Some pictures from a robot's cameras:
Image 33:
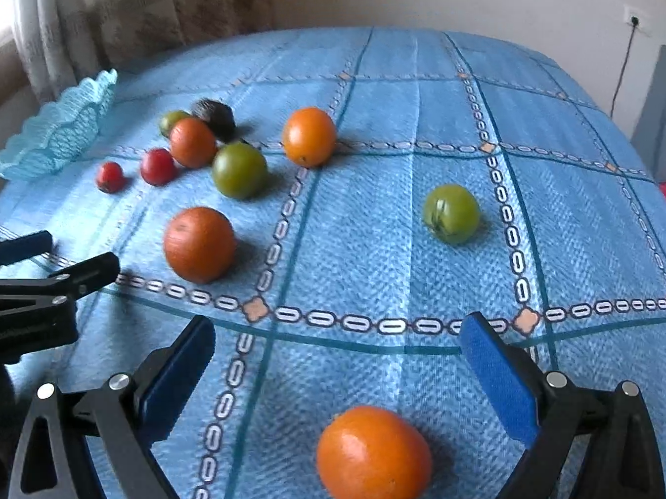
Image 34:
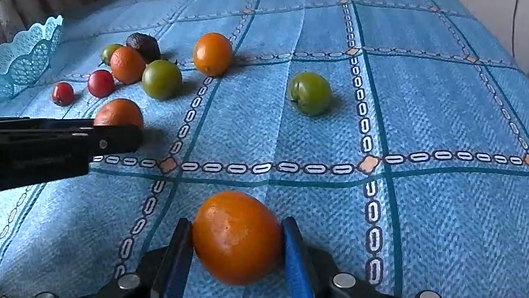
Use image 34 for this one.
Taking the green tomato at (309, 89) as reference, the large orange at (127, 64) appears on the left side in the photo.
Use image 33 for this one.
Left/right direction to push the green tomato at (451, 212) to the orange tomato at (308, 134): left.
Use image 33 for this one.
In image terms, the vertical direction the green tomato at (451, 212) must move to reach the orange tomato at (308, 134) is up.
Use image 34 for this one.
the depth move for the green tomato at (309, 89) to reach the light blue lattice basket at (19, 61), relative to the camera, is farther
